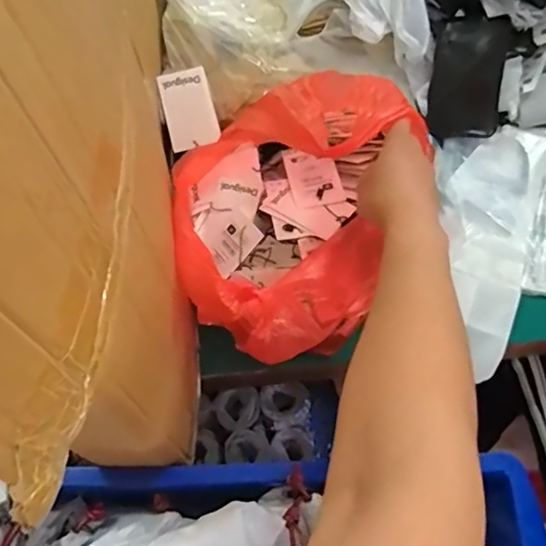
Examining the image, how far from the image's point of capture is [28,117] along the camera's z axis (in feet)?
0.78

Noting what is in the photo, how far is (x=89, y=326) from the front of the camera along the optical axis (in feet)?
0.95

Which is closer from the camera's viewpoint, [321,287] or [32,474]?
[32,474]

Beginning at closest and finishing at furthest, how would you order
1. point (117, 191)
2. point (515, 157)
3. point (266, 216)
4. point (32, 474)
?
point (32, 474) → point (117, 191) → point (266, 216) → point (515, 157)

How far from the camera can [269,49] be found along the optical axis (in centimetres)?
66.3

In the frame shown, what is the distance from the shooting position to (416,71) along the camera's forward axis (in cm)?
71.5

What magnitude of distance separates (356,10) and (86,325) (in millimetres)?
561

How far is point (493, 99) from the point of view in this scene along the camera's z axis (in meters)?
0.70

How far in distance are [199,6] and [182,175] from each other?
24.5 centimetres

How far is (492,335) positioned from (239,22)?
490 millimetres

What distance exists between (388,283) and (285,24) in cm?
46.8

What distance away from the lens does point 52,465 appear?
0.837 feet

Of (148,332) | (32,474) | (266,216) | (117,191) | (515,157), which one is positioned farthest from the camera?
(515,157)

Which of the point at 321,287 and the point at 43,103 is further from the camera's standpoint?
the point at 321,287

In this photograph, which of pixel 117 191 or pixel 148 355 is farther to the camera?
pixel 148 355

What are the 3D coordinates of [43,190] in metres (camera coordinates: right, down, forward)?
(-0.105, -0.038, 0.244)

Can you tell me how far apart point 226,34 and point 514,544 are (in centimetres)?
62.9

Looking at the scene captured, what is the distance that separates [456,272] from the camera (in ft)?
2.04

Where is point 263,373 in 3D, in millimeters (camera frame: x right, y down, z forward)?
(-11, 110, 582)

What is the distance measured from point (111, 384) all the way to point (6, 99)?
0.18 m

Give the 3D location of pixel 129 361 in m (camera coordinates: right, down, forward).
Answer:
(-0.095, 0.059, 0.352)

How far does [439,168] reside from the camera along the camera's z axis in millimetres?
691

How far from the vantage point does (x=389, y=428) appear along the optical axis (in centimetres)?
25.4
